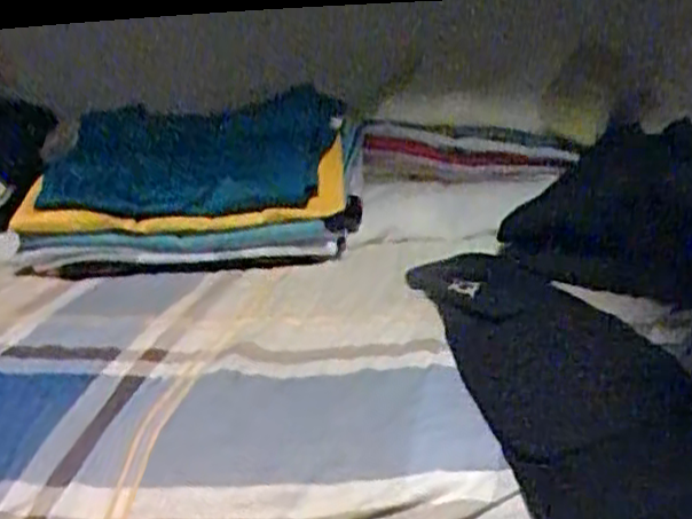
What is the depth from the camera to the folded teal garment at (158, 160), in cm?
89.6
